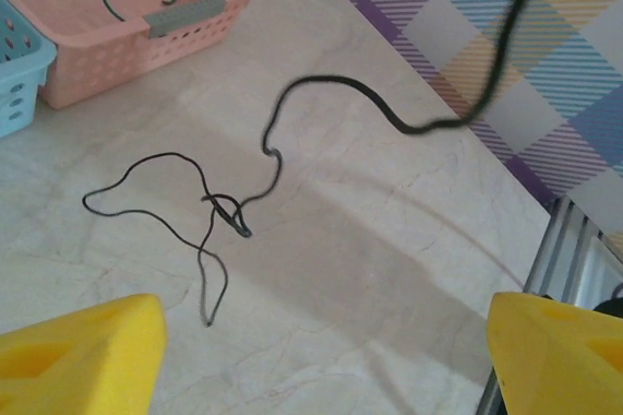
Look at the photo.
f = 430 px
Does reaching the blue basket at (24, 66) mean moving the hand left or right?
(A) left (B) right
A
How far must you still advance to be level with the blue basket?
(A) 27.9 cm (B) 16.9 cm (C) 46.0 cm
B
How should the TCP move vertically in its camera image, up or down, to point straight at the blue basket?
(A) up (B) down
A
